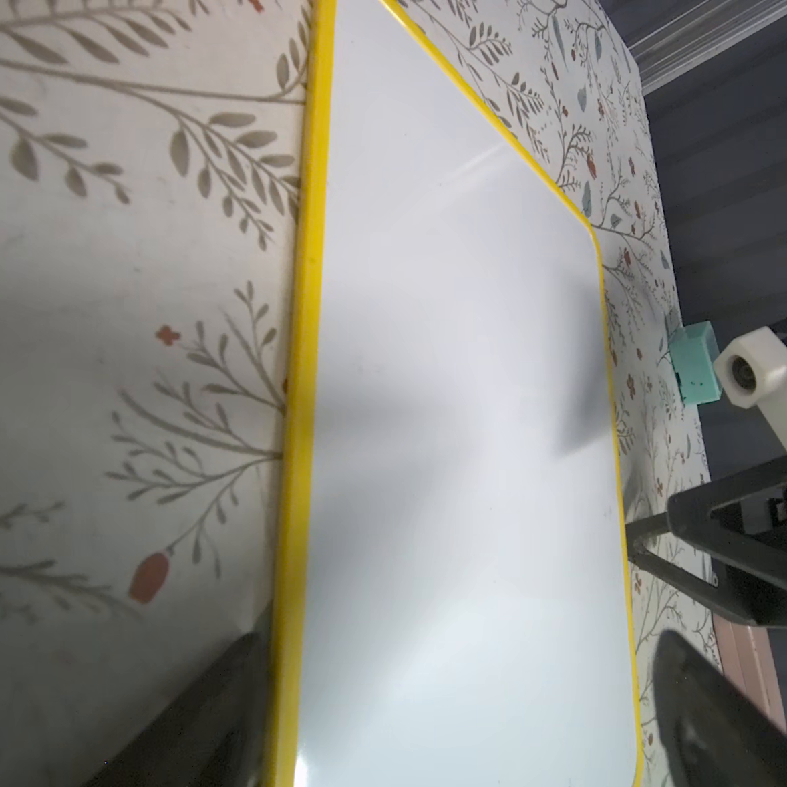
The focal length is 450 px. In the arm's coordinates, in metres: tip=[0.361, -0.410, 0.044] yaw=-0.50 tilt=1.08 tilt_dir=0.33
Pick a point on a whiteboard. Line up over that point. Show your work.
Whiteboard: at (459, 415)
Going straight down, the gripper lands at: (353, 631)
Error right in the picture ≈ 0.043 m
Error up in the picture ≈ 0.059 m
Picture right, in the arm's axes = (cos(yaw), sin(yaw)) = (cos(-0.50), sin(-0.50)) = (0.878, -0.479)
Picture up, in the arm's axes = (-sin(yaw), cos(yaw)) = (0.479, 0.878)
Move = error right × picture right + error up × picture up = 0.043 × (0.878, -0.479) + 0.059 × (0.479, 0.878) = (0.066, 0.031) m
Goal = tip + move = (0.361, -0.410) + (0.066, 0.031) = (0.427, -0.379) m
Length of the move = √(0.066² + 0.031²) = 0.073 m
Lined up before moving (within 0.02 m)? 0.073 ≥ 0.02, so no
